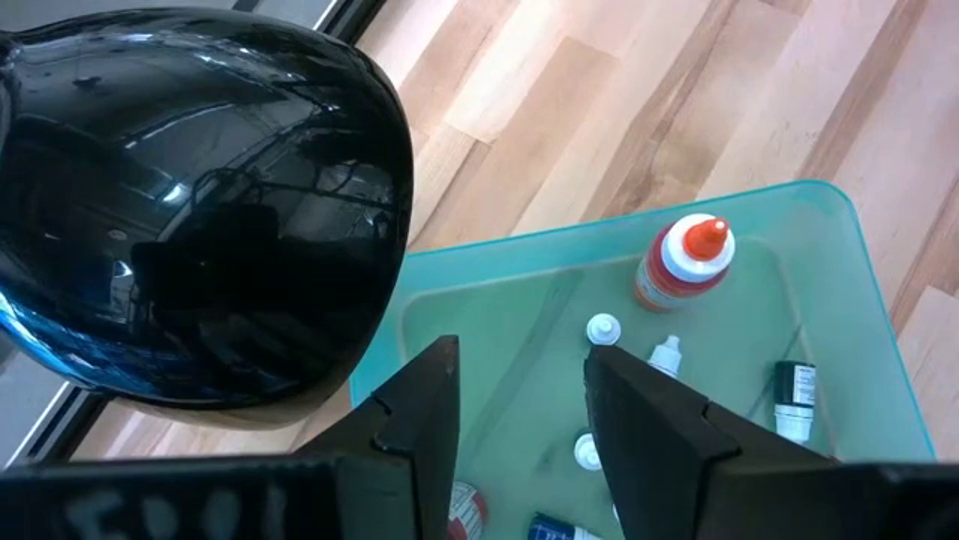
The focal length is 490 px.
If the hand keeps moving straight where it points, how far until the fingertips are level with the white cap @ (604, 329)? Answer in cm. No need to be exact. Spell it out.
fourteen centimetres
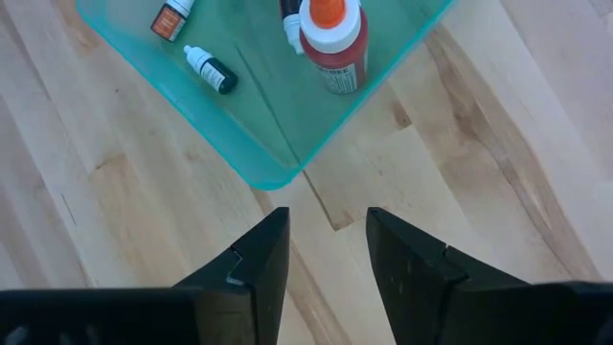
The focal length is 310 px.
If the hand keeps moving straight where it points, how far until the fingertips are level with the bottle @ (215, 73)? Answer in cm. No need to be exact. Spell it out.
fifteen centimetres
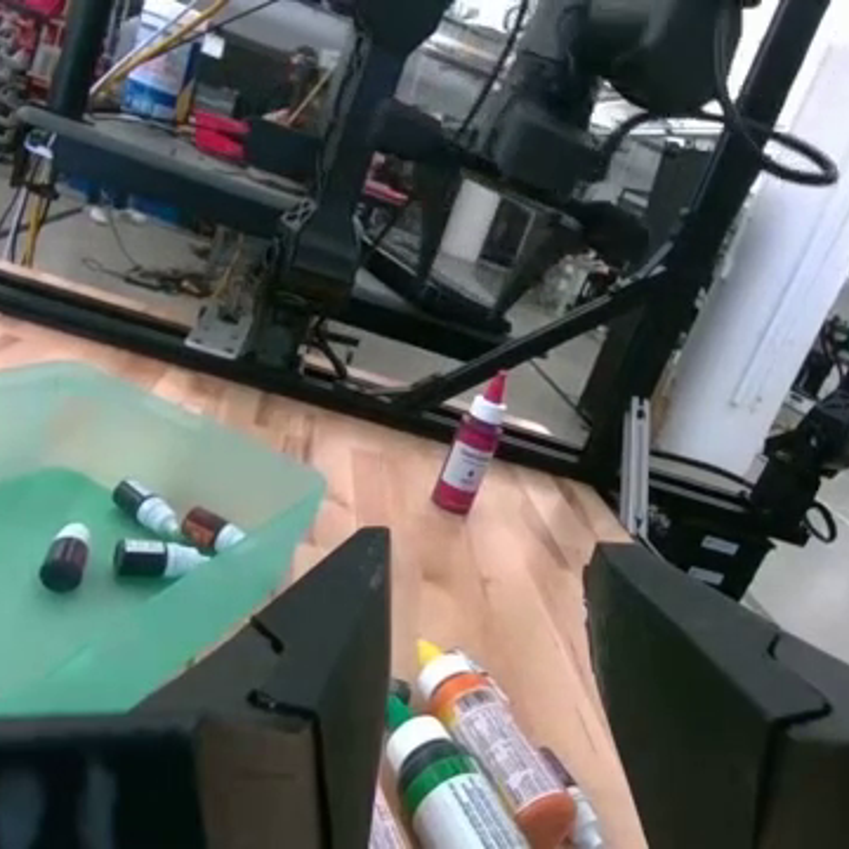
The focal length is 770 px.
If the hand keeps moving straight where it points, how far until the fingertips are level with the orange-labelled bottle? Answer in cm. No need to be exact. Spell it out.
seventeen centimetres
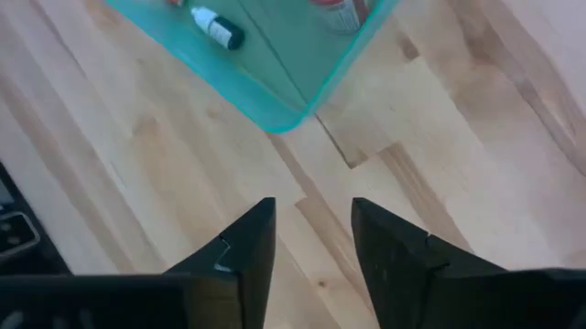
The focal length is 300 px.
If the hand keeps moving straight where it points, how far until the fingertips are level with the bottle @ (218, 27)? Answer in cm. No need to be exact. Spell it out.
sixteen centimetres
